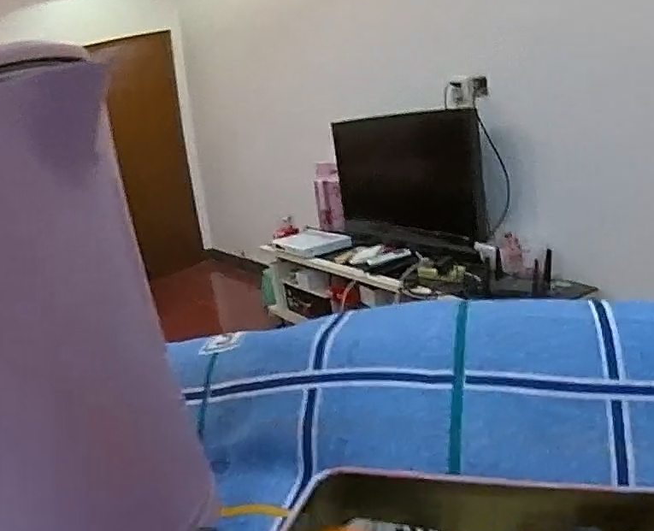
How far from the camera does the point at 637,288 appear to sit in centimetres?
130.9

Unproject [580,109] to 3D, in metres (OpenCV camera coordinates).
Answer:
(0.704, -0.494, 1.363)

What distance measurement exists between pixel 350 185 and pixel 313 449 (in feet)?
6.487

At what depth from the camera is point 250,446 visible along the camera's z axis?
10.84 inches

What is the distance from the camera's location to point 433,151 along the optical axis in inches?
68.44

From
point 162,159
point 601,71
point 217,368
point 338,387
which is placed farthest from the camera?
point 162,159

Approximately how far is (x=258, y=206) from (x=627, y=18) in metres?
2.573

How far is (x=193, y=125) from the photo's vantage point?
417.0 centimetres

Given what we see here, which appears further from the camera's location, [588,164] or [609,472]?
[588,164]

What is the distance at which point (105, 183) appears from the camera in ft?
0.651

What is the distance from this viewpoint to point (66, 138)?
16.9 cm

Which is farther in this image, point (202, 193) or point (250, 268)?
point (202, 193)

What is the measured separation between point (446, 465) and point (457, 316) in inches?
3.58

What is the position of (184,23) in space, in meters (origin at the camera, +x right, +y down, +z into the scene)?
(-1.209, -2.066, 3.941)

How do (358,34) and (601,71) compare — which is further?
(358,34)

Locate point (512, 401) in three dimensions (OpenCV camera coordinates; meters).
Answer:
(0.089, 0.063, 0.234)

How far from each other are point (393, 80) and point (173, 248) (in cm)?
276.8

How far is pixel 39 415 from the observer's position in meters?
0.165

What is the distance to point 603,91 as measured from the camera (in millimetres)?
1284

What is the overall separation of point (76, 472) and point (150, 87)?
4.383m

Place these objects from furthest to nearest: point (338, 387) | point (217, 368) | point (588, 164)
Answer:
point (588, 164) > point (217, 368) > point (338, 387)

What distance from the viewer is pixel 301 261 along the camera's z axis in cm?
216.0

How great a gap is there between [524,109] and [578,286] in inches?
23.10
